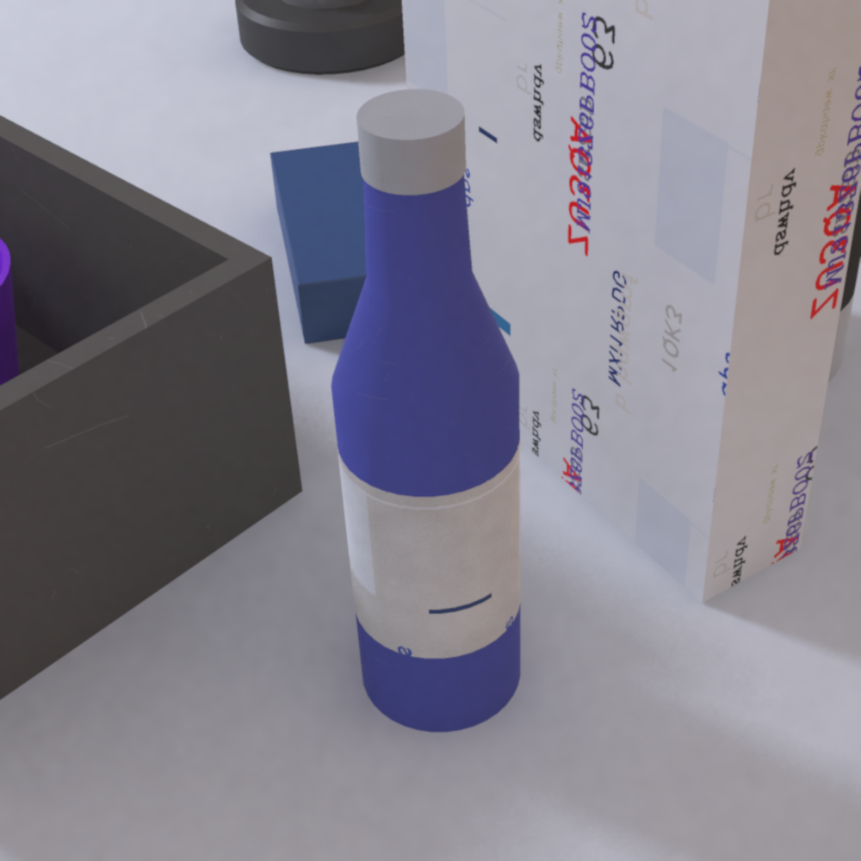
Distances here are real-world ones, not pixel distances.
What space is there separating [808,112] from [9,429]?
0.282 metres

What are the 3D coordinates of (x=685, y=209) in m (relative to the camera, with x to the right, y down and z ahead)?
(0.085, -0.073, 0.482)

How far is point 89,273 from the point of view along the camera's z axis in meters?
0.644

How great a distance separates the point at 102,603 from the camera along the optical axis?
0.566m

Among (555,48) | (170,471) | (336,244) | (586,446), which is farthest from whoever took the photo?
(336,244)

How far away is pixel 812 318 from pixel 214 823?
27.1 centimetres

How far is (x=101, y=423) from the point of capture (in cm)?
52.5

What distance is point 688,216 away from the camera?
482mm

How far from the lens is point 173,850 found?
492 mm

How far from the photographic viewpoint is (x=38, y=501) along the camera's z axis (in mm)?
518

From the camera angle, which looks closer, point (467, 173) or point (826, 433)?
point (467, 173)

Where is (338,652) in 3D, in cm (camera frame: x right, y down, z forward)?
(-3.5, 8.5, 55.8)

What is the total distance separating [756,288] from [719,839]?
184 millimetres

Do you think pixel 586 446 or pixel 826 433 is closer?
pixel 586 446

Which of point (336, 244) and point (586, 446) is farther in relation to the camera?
point (336, 244)

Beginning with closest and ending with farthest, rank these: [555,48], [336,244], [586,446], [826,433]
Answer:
[555,48]
[586,446]
[826,433]
[336,244]

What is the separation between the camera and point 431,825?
49.6cm

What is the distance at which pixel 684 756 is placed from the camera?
1.685 ft

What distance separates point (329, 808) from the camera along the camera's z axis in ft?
1.650

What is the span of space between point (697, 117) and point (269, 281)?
182mm

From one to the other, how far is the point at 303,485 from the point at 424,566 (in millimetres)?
171

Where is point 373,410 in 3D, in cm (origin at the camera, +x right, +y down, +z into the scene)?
(-1.7, -0.6, 44.0)

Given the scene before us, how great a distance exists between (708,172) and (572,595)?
0.188m
